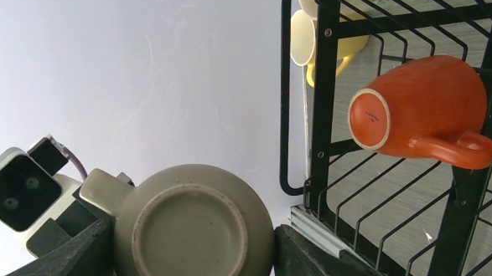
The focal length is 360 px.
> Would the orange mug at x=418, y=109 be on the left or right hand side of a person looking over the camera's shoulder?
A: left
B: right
B
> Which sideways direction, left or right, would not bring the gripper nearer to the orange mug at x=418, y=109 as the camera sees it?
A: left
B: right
A
